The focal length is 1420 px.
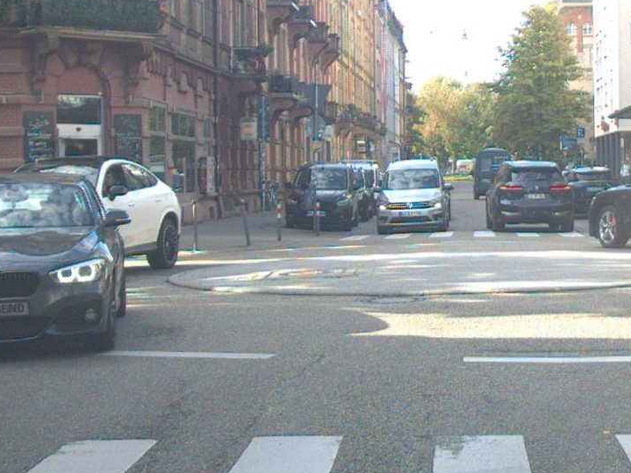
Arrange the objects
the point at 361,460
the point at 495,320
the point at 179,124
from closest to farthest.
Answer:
the point at 361,460, the point at 495,320, the point at 179,124

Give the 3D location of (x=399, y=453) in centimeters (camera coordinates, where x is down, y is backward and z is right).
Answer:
(107, -743, 44)

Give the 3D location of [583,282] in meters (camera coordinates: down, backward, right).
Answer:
(0.51, -16.12, 3.07)

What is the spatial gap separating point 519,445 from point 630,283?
879 centimetres

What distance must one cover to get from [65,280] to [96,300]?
0.94 feet

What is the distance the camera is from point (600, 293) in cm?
1519

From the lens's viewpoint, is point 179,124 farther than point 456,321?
Yes

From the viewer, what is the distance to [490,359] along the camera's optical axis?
10.7 metres

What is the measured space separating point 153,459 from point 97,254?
4.42 metres

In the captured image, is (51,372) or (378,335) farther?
(378,335)

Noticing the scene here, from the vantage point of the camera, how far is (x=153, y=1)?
3745cm

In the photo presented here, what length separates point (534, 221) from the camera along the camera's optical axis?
33.4 m

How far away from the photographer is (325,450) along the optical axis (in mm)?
7551

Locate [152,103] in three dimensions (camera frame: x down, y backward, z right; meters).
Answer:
(-3.13, -35.92, -3.98)

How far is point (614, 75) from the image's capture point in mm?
77977

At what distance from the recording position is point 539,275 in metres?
17.1

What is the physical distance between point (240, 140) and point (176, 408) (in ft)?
140

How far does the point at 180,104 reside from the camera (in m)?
40.9

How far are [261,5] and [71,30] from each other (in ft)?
78.0

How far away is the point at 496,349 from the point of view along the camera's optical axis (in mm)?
11337

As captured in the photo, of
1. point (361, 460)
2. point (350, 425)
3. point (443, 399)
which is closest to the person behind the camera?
point (361, 460)

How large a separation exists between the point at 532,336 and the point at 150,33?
79.2 feet

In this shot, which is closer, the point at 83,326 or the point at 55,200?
the point at 83,326
